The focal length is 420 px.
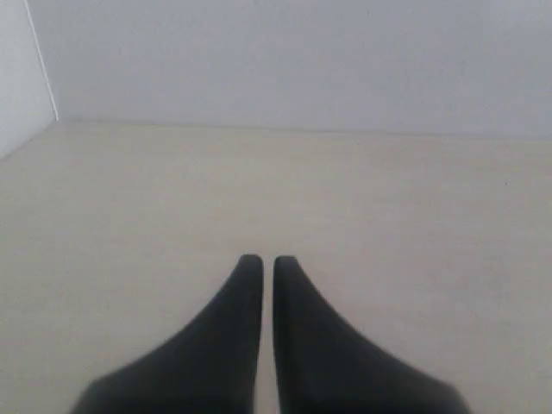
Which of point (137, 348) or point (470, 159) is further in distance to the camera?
point (470, 159)

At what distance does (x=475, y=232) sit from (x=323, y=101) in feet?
0.913

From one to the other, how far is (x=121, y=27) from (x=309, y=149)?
30.5cm

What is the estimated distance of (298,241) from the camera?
0.432m

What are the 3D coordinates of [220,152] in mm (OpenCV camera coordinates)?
(-77, -51, 606)

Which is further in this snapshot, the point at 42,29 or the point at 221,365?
the point at 42,29

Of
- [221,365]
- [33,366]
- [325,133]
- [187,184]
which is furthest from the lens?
[325,133]

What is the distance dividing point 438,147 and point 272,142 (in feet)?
0.794

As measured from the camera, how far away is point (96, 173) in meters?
0.557

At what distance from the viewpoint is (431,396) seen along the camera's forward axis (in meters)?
0.054

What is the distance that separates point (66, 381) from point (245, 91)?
17.01 inches

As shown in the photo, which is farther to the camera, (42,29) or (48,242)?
(42,29)

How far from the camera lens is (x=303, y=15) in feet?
1.813

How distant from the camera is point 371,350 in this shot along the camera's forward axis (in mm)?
71

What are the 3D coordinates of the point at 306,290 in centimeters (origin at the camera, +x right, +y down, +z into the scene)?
(0.7, 2.3, 9.5)

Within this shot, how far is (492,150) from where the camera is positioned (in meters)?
0.611

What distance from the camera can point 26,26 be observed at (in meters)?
0.581

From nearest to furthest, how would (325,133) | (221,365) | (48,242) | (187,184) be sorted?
1. (221,365)
2. (48,242)
3. (187,184)
4. (325,133)

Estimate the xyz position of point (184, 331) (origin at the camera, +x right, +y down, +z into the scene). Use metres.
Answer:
(-0.016, 0.025, 0.074)

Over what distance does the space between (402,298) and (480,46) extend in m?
0.384

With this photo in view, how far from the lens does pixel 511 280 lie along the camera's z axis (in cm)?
38.7

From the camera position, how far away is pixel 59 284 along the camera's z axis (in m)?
0.382

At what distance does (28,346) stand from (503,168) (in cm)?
56.7
